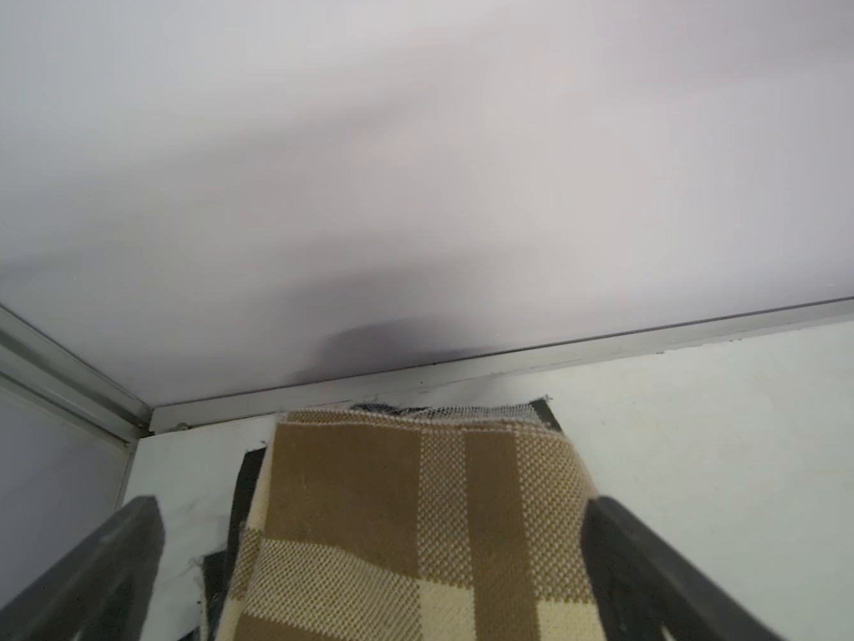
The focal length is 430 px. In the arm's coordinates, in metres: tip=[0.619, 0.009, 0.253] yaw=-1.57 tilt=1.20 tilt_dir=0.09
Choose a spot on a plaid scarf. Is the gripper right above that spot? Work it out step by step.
Plaid scarf: pixel (405, 530)
Spot straight below the gripper: (441, 594)
Error right in the picture ≈ -0.015 m
Error up in the picture ≈ 0.024 m
Picture right, in the arm's axes = (cos(yaw), sin(yaw)) = (cos(-1.57), sin(-1.57)) = (0.001, -1.000)
Picture up, in the arm's axes = (-sin(yaw), cos(yaw)) = (1.000, 0.001)
Move = error right * picture right + error up * picture up = -0.015 * (0.001, -1.000) + 0.024 * (1.000, 0.001) = (0.024, 0.015) m
Goal = tip + move = (0.619, 0.009) + (0.024, 0.015) = (0.643, 0.024) m
Length of the move = sqrt(0.024^2 + 0.015^2) = 0.028 m
Lined up (within 0.02 m)? 0.028 >= 0.02, so no
